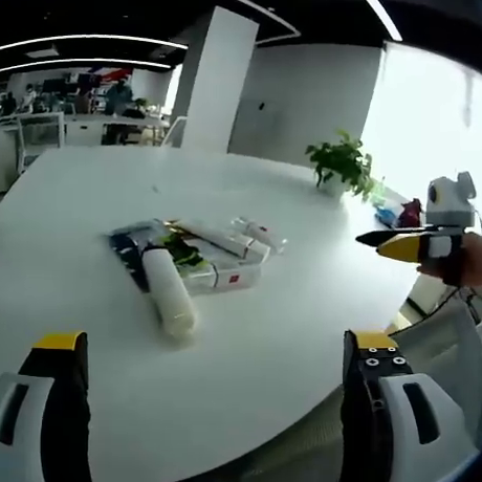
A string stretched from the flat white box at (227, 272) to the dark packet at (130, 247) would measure 167 mm.
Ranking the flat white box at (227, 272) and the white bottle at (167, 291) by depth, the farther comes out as the flat white box.
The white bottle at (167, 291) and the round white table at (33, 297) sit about 193 mm from each other.
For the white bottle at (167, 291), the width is 44 mm.
